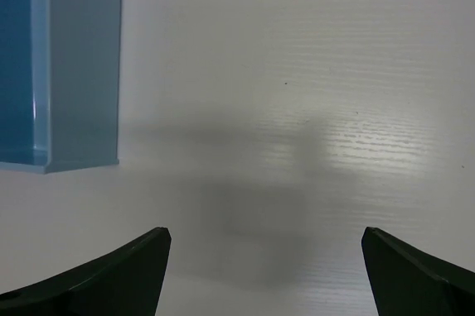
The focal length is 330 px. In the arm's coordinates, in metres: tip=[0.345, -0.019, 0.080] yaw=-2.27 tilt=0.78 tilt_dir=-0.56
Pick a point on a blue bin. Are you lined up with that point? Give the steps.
Blue bin: pixel (60, 30)
Spot straight below the gripper: (283, 206)
Error right in the picture ≈ -0.121 m
Error up in the picture ≈ 0.108 m
Picture right, in the arm's axes = (cos(yaw), sin(yaw)) = (cos(-2.27), sin(-2.27)) = (-0.644, -0.765)
Picture up, in the arm's axes = (-sin(yaw), cos(yaw)) = (0.765, -0.644)
Move = error right · picture right + error up · picture up = -0.121 · (-0.644, -0.765) + 0.108 · (0.765, -0.644) = (0.161, 0.023) m
Goal = tip + move = (0.345, -0.019) + (0.161, 0.023) = (0.506, 0.004) m
Distance to move = √(0.161² + 0.023²) = 0.163 m
Lined up (within 0.02 m)? 0.163 ≥ 0.02, so no
